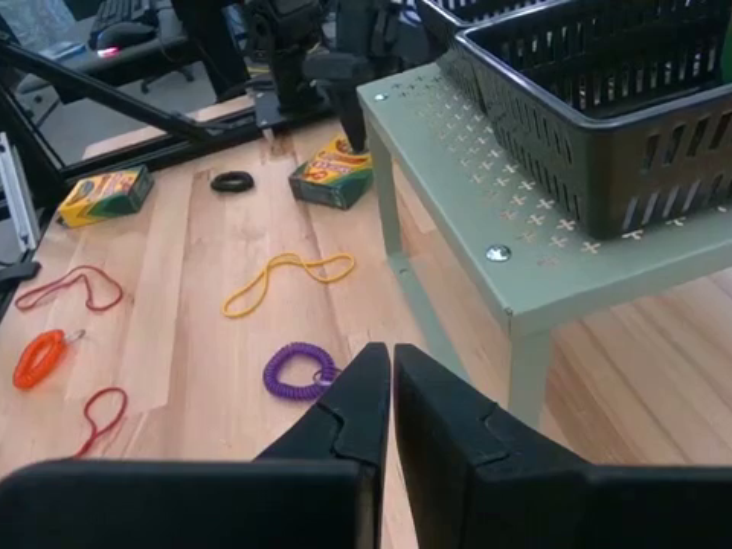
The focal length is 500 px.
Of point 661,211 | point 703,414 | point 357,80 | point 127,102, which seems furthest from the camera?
point 127,102

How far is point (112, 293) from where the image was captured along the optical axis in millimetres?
480

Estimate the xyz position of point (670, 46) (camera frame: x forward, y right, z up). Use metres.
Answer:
(0.228, 0.139, 0.104)

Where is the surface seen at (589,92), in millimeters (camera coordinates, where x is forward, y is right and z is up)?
(234, 104, 85)

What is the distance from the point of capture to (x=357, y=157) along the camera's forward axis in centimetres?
53.0

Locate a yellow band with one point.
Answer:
(272, 266)

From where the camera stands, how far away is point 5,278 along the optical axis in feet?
1.736

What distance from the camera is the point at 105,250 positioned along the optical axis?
0.542 meters

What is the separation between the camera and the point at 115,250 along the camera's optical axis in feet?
1.761

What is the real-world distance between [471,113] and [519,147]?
0.078 metres

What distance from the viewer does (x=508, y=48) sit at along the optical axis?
0.216 m

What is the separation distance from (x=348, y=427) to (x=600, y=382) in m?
0.283

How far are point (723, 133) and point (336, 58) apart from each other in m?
0.379

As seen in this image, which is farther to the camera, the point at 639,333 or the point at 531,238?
the point at 639,333

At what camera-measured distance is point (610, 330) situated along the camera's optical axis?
33.1cm

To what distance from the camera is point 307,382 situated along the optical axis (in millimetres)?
350

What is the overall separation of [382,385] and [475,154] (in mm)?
181

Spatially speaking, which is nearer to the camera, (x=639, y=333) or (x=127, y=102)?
(x=639, y=333)
